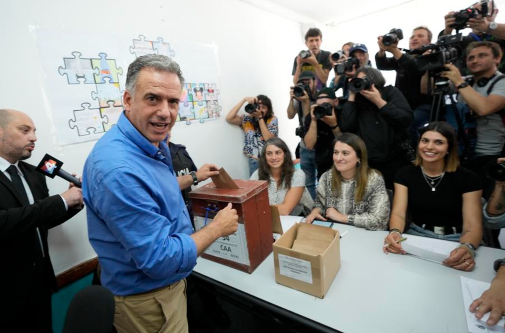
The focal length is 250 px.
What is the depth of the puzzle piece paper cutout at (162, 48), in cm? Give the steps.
Edge pixels: (152, 41), (174, 57)
True span ≈ 23.8 cm
Span in pixels = √((174 − 152)² + (57 − 41)²) = 27 px
Distance = focal length × true span ÷ span in pixels = 250 × 23.8 ÷ 27 = 220.4 cm
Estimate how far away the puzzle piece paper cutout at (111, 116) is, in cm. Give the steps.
Edge pixels: (107, 100), (106, 130)
True span ≈ 23.8 cm
Span in pixels = √((107 − 106)² + (130 − 100)²) = 30 px
Distance = focal length × true span ÷ span in pixels = 250 × 23.8 ÷ 30 = 198.3 cm
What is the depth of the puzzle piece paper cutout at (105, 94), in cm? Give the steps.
Edge pixels: (91, 93), (122, 93)
True span ≈ 23.8 cm
Span in pixels = 122 − 91 = 31 px
Distance = focal length × true span ÷ span in pixels = 250 × 23.8 ÷ 31 = 191.9 cm
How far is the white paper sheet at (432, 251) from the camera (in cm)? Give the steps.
Edge pixels: (401, 243), (451, 251)
True span ≈ 24.7 cm
Span in pixels = √((451 − 401)² + (251 − 243)²) = 51 px
Distance = focal length × true span ÷ span in pixels = 250 × 24.7 ÷ 51 = 121.1 cm
